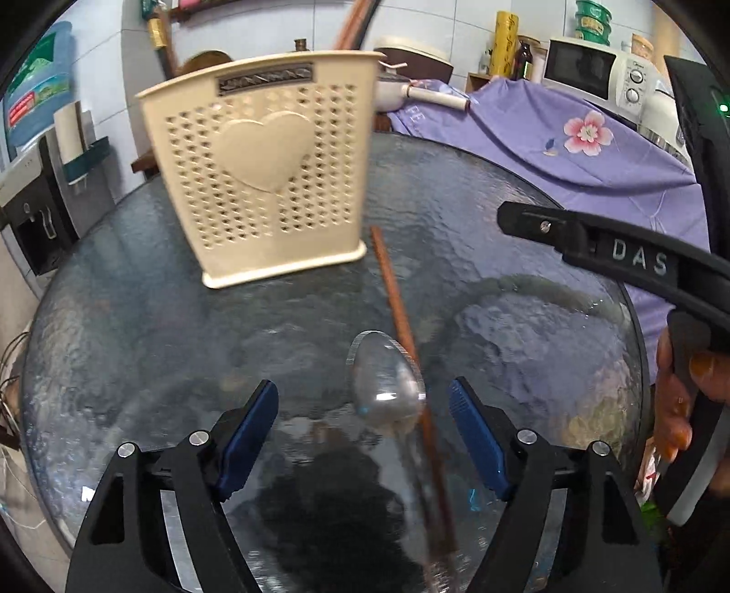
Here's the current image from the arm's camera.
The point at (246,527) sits 0.095 m from the camera.
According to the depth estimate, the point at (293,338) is 0.173 m from the camera.
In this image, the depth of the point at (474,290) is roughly 0.208 m.
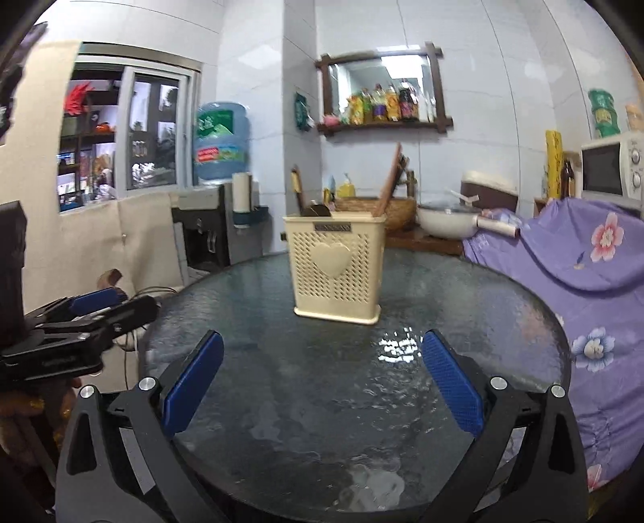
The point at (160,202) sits 1.028 m from the camera.
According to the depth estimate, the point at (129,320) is 0.119 m from the camera.
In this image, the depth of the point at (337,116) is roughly 1.262 m.
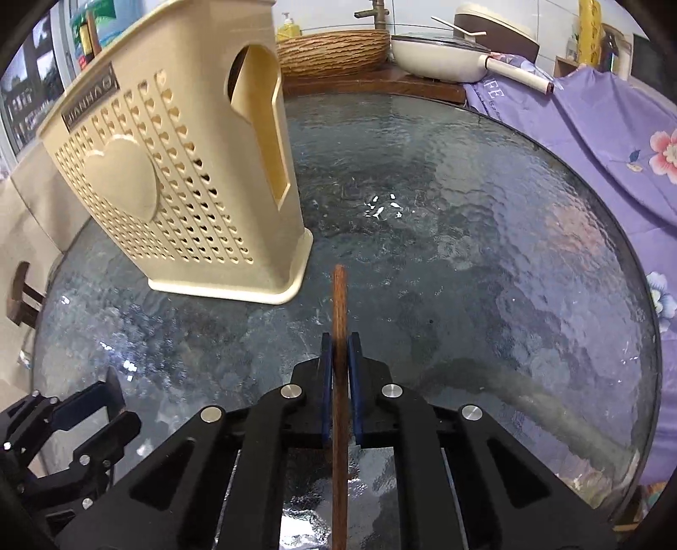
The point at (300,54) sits 0.517 m from the camera.
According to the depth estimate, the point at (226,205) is 0.097 m from the camera.
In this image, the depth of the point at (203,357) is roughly 0.138 m.
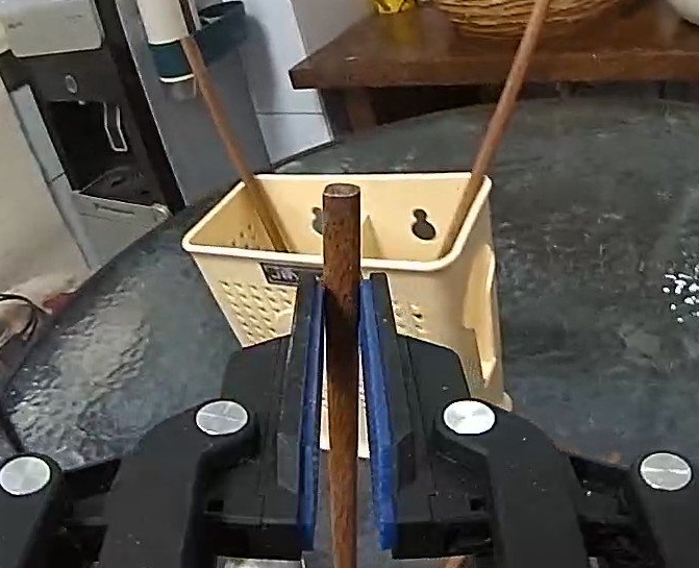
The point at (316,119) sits 1.178 m from the camera.
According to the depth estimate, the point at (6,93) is 1.106 m from the camera.
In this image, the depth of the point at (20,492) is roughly 0.067 m.
